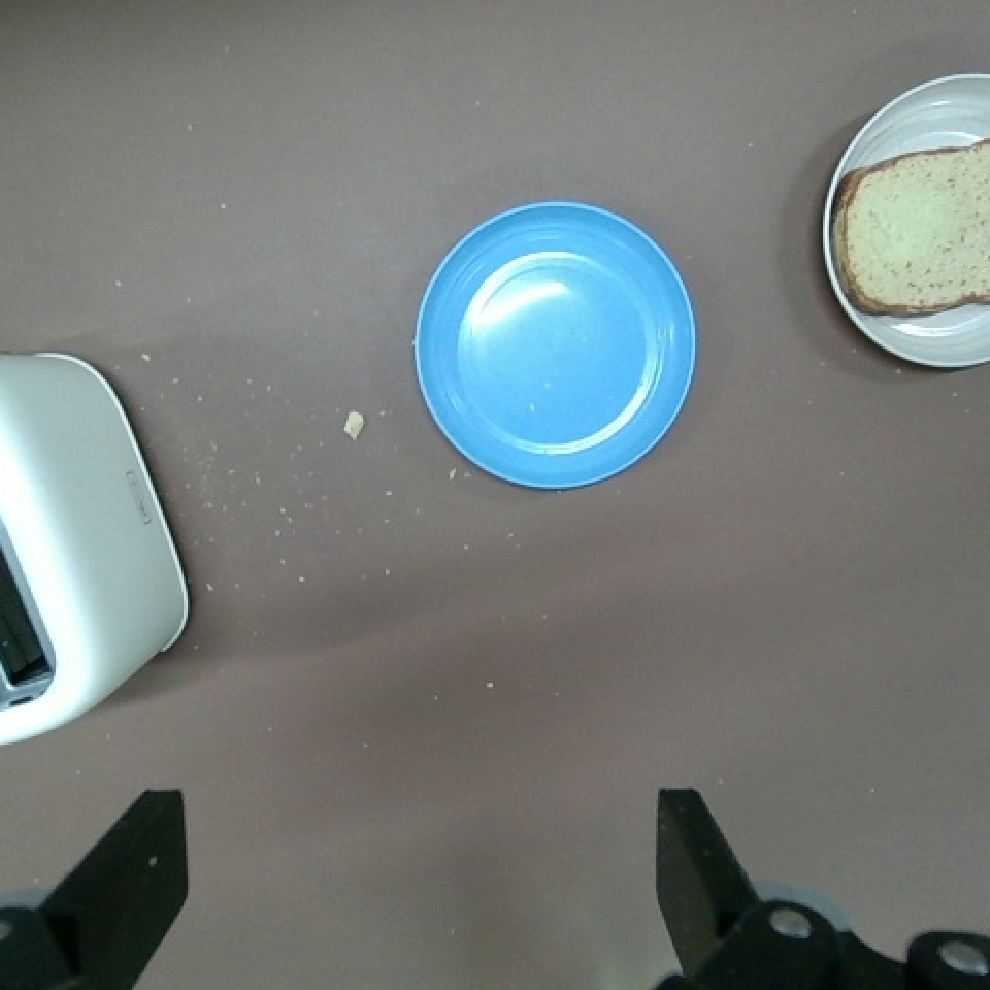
The off-center distance of the toaster seen at (7, 454) from the gripper centerline is 24 cm to the left.
The axial distance from the jaws to the toaster seen at (7, 454) is 27 cm.
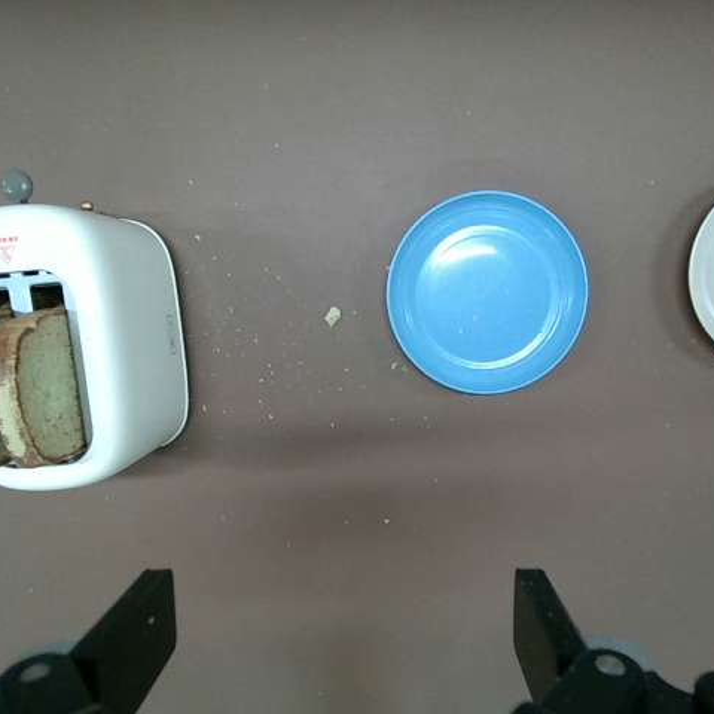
The off-center distance of the bread slice seen at (31, 375) from the gripper centerline is 23 cm to the left.
The axial distance from the jaws to the bread slice seen at (31, 375) is 23 cm.
